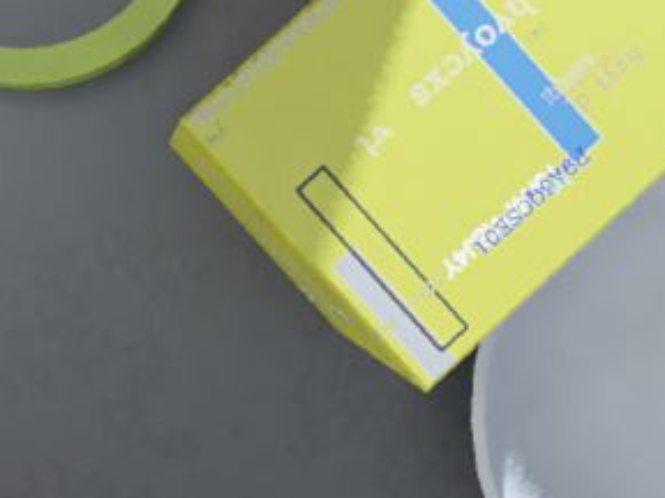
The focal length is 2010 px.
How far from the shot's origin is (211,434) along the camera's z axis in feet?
1.744

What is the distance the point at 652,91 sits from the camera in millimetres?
368

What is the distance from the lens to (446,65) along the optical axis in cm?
36.5

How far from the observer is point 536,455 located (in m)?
0.524
